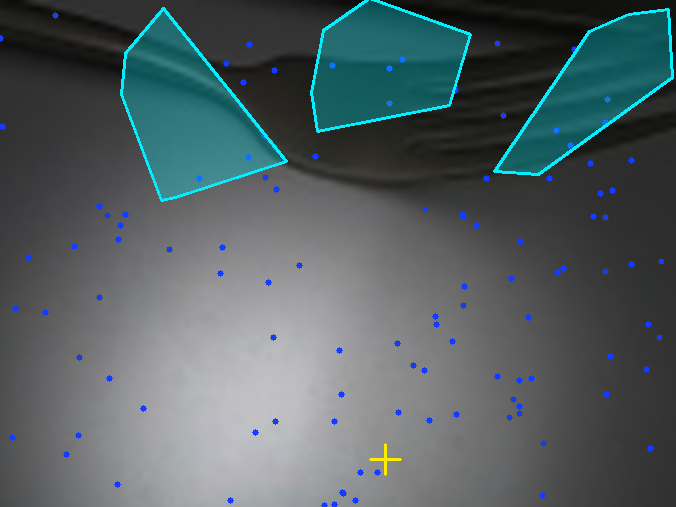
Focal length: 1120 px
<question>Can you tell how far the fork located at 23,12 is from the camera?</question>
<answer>Roughly 15.9 centimetres.</answer>
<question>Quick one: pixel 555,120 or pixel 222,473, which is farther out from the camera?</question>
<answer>I think pixel 555,120.</answer>
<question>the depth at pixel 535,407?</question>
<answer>Close to 15.6 centimetres.</answer>
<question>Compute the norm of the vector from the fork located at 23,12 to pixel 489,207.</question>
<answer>~7.5 centimetres</answer>
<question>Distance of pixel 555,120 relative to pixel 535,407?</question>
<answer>5.1 centimetres</answer>
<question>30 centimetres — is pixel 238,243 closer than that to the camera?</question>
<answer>Yes.</answer>
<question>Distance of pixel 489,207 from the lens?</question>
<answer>Roughly 17.3 centimetres from the viewpoint.</answer>
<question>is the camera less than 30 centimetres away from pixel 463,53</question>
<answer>Yes.</answer>
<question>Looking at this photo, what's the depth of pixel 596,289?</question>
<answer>Roughly 17.0 centimetres from the viewpoint.</answer>
